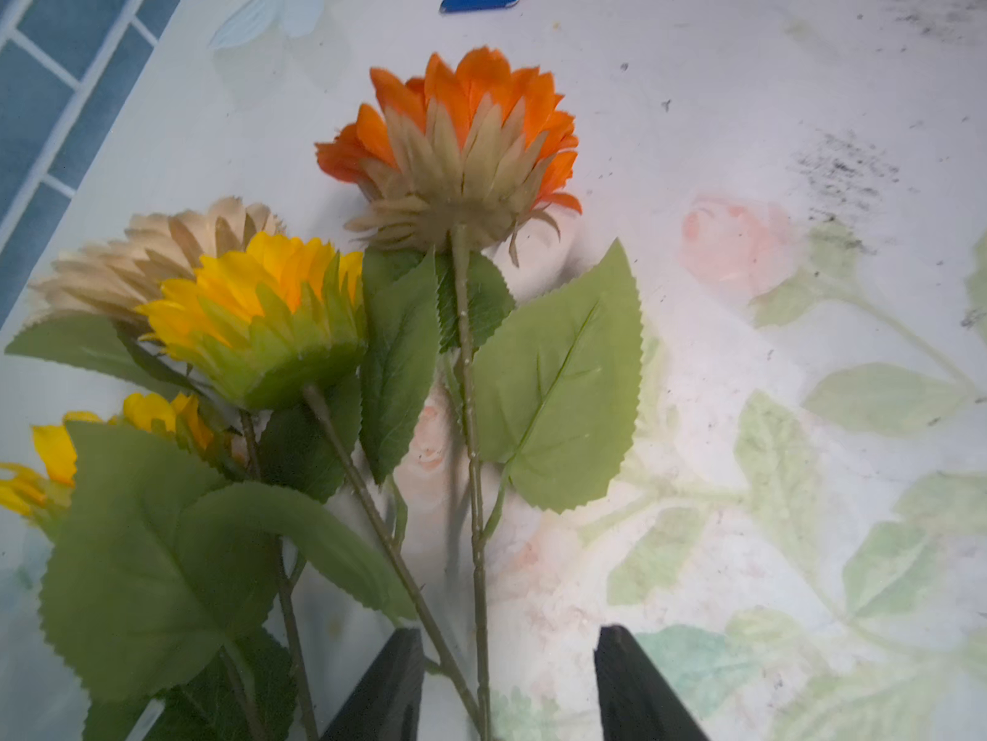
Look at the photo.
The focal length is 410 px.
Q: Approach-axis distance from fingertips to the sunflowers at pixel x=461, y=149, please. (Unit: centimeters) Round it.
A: about 7cm
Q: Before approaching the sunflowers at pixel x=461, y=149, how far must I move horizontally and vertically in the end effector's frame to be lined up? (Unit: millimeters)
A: left: 14mm, up: 93mm
